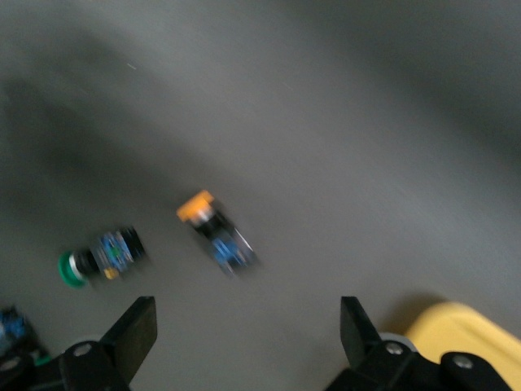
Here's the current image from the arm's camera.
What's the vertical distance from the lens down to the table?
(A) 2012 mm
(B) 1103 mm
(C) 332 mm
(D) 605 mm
C
